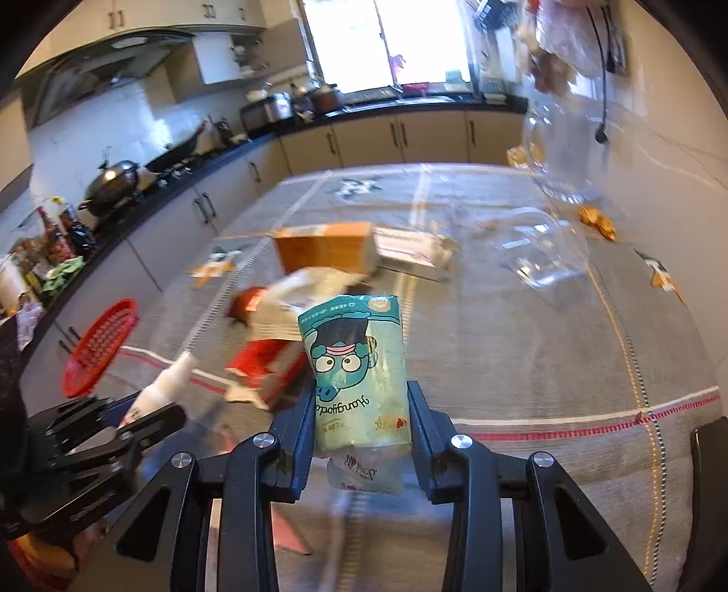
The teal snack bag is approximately 3.6 cm in width.
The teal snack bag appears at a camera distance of 11.7 cm.
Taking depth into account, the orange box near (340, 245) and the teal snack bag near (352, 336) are 16.0 cm apart.
